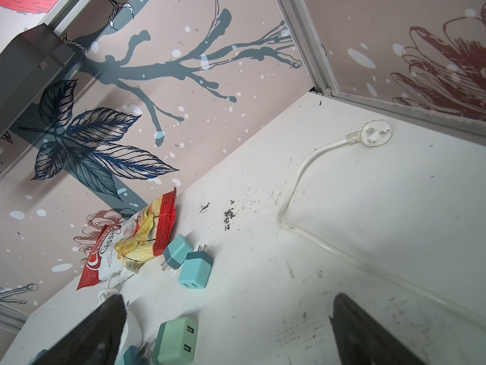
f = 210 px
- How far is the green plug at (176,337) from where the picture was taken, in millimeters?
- 247 mm
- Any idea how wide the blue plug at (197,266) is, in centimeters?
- 4.3 cm
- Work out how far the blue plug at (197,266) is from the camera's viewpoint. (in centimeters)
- 30.4 cm
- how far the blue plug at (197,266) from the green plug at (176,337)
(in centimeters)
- 8.1 cm
